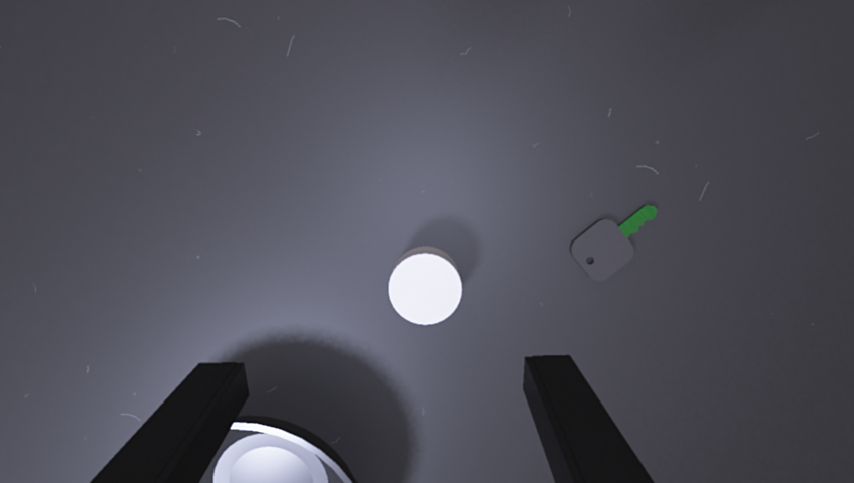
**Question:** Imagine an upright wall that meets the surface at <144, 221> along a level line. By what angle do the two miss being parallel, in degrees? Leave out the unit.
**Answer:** 90

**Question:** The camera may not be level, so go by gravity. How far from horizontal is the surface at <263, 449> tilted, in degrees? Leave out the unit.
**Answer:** 1

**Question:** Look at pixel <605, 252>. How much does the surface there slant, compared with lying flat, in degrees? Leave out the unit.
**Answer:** 0

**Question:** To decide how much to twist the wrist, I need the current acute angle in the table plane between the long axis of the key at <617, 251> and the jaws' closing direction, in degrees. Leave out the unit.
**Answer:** 39

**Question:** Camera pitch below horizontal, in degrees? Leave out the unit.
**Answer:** 81

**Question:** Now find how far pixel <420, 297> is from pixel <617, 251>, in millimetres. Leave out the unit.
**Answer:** 102

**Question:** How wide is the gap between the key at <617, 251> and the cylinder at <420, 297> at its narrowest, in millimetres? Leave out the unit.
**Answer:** 58

